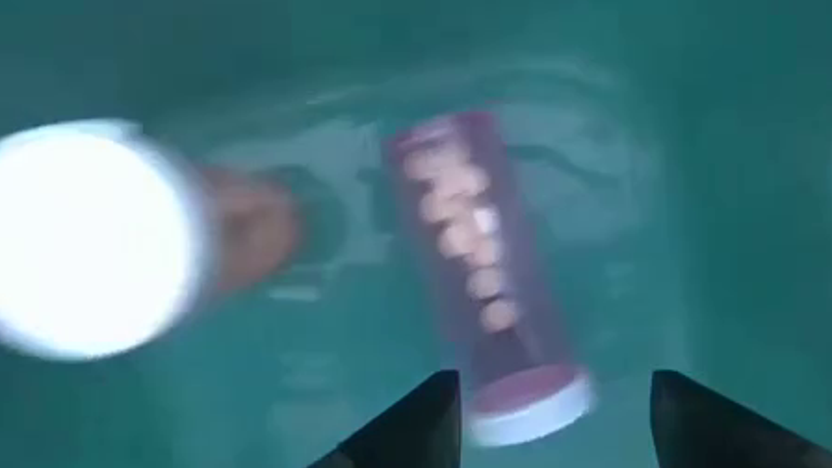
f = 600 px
Right now, the purple label at pixel <483, 290> is 3.3 cm from the gripper tips.
Relative to where the gripper currently aims, the round white cap at pixel <69, 240> lies 5.9 cm left and 3.8 cm up.
The round white cap at pixel <69, 240> sits 6.7 cm from the camera.
